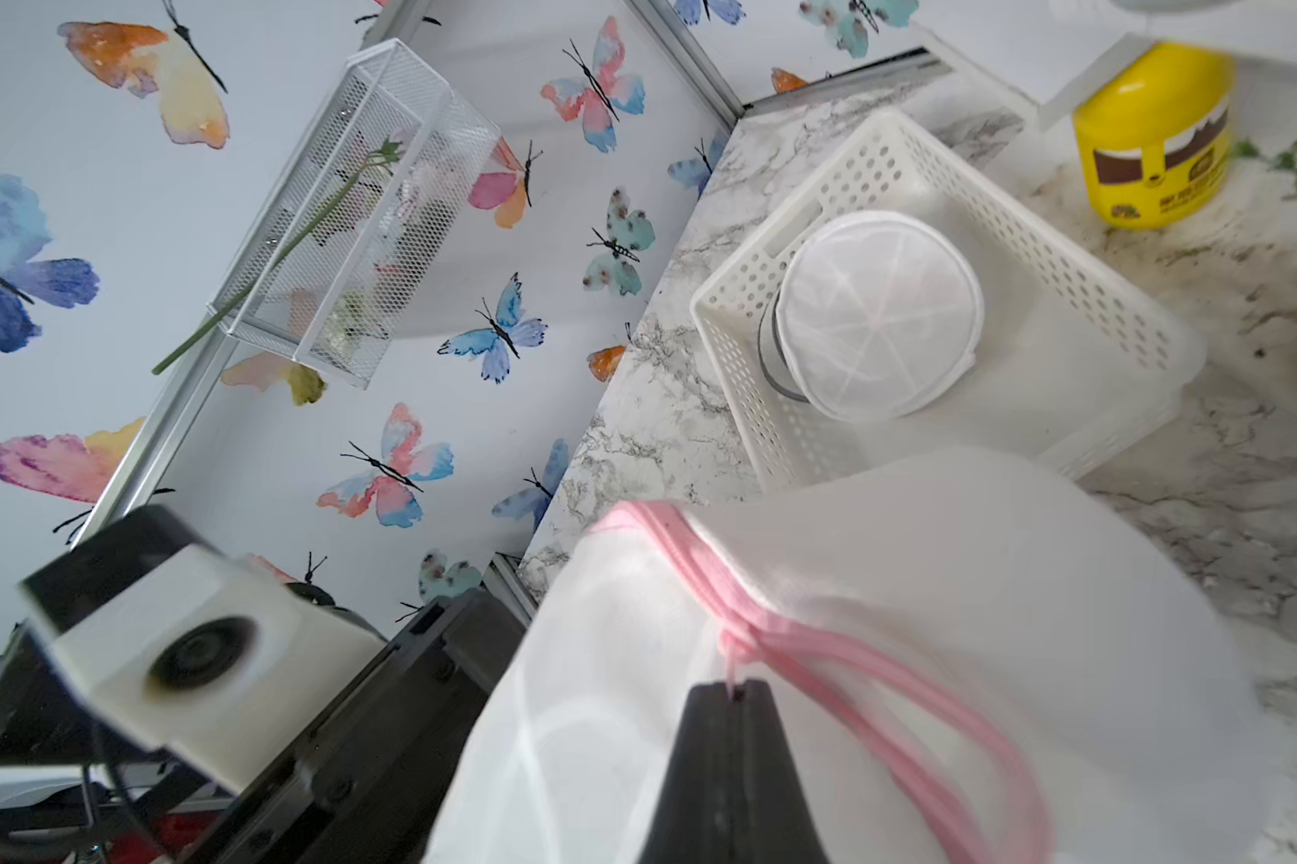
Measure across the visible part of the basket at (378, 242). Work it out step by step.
Real size ≈ 16.7 cm
Edges: (285, 172), (434, 254)
Size in the image = √((434 − 285)² + (254 − 172)²) = 170 px
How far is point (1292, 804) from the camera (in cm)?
23.9
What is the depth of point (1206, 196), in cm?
32.5
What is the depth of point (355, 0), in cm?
54.3
